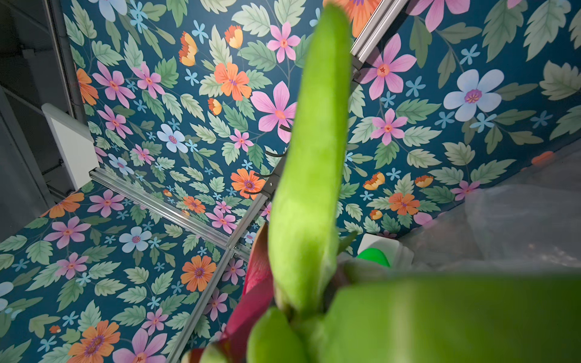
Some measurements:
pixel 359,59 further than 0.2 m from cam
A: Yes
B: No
A
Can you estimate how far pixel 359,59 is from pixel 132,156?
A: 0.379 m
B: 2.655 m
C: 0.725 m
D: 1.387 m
C
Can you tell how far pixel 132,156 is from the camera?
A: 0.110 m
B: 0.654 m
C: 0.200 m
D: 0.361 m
B
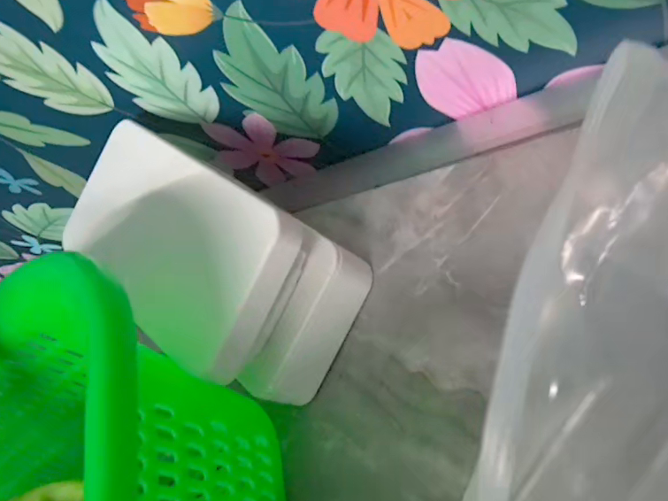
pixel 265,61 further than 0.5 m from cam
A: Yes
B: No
B
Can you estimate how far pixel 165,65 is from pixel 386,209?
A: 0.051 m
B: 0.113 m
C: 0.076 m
B
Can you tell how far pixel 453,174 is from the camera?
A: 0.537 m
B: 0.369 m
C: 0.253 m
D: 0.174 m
C
